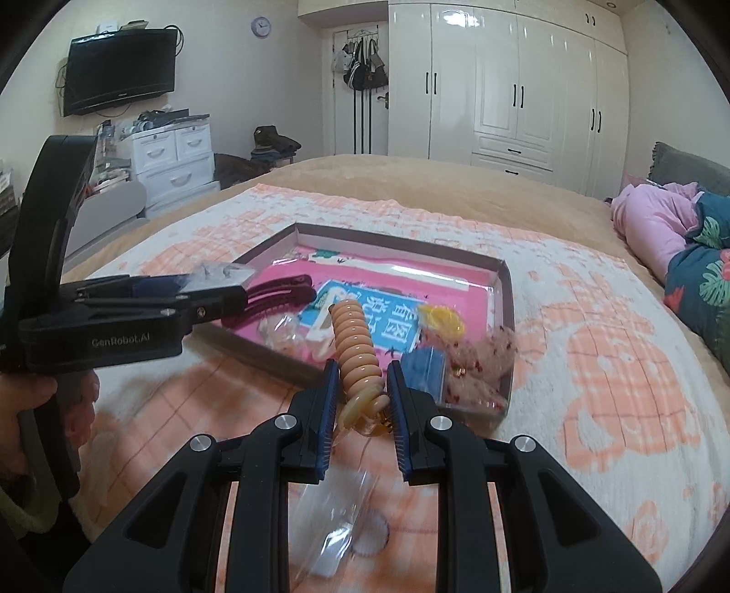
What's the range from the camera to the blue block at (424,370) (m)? 0.181 m
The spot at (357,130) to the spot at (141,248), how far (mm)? 3133 mm
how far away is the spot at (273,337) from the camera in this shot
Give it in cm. 21.7 cm
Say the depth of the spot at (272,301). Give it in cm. 29.0 cm
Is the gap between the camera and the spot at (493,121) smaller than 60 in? nope
